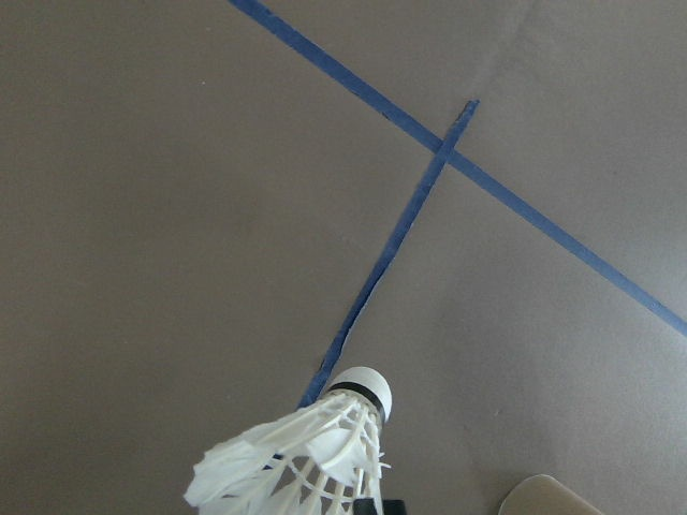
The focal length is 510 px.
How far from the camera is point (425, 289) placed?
324mm

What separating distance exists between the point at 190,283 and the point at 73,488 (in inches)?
4.85

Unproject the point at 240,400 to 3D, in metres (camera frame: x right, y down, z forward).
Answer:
(-0.058, 0.077, 0.290)

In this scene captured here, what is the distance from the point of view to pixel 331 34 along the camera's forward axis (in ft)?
0.93

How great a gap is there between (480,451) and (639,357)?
0.511ft

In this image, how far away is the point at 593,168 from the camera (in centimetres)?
35.9

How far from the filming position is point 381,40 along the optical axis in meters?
0.29

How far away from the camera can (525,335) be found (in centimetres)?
35.7

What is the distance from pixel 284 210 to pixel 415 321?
0.11 meters

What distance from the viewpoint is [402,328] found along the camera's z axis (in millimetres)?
321

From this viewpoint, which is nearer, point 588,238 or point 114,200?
point 114,200

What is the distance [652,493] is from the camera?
16.78 inches

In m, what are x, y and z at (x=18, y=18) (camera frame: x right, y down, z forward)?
(-0.149, -0.114, 0.231)

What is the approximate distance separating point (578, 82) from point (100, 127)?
0.30 metres

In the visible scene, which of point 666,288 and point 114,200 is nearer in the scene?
point 114,200

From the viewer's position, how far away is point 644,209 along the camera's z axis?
38.2cm
